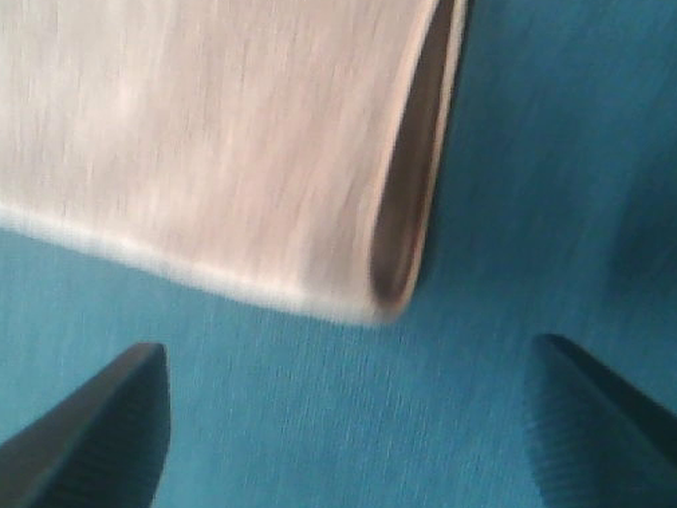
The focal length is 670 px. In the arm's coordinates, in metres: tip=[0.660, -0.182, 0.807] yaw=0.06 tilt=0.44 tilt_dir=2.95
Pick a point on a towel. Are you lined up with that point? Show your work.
Towel: at (200, 102)
Spot straight below the gripper: (422, 294)
Gap right in the image ~ -0.064 m
Gap up in the image ~ 0.044 m
Image right, in the arm's axes = (cos(yaw), sin(yaw)) = (cos(0.06), sin(0.06)) = (0.998, 0.060)
Image up, in the arm's axes = (-sin(yaw), cos(yaw)) = (-0.060, 0.998)
Move = gap right * image right + gap up * image up = -0.064 * (0.998, 0.060) + 0.044 * (-0.060, 0.998) = (-0.067, 0.040) m
Goal = tip + move = (0.660, -0.182) + (-0.067, 0.040) = (0.593, -0.142) m
Length of the move = sqrt((-0.067)**2 + 0.040**2) = 0.078 m
Lined up (within 0.02 m)? 0.078 >= 0.02, so no
